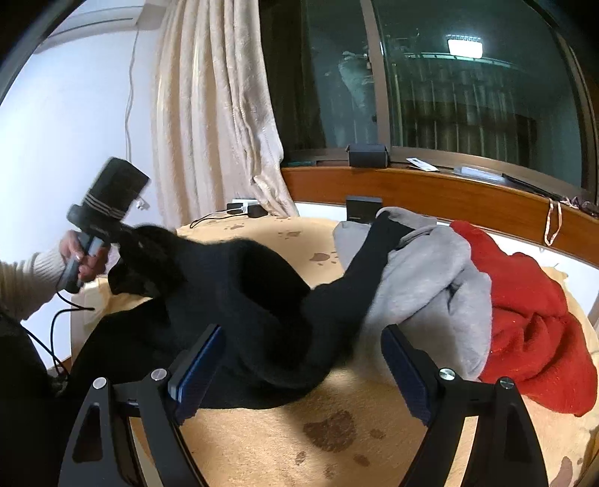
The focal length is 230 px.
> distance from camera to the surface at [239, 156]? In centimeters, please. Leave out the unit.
70.2
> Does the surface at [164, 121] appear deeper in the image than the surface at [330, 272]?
Yes
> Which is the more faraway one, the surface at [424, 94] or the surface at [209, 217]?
surface at [424, 94]
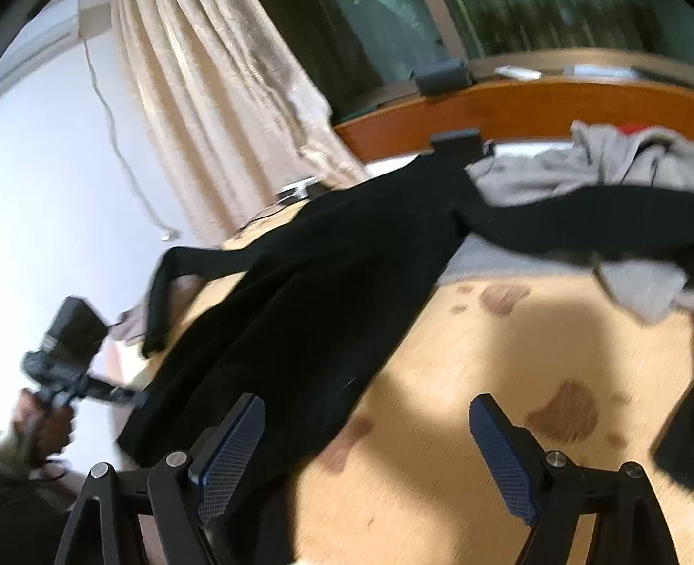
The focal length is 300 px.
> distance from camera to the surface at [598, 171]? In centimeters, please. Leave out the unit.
22.9
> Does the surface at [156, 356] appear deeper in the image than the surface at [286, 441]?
Yes
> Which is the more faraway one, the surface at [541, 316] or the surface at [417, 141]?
surface at [417, 141]
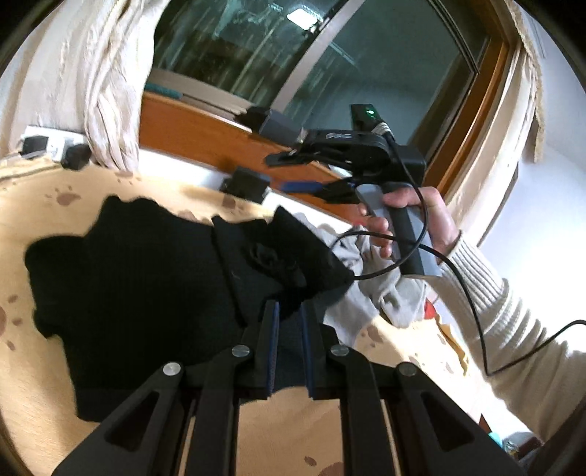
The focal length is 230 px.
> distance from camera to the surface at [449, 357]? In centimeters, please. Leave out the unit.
42.8
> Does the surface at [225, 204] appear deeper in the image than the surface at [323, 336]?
Yes
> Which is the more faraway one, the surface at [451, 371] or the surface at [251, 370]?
surface at [451, 371]
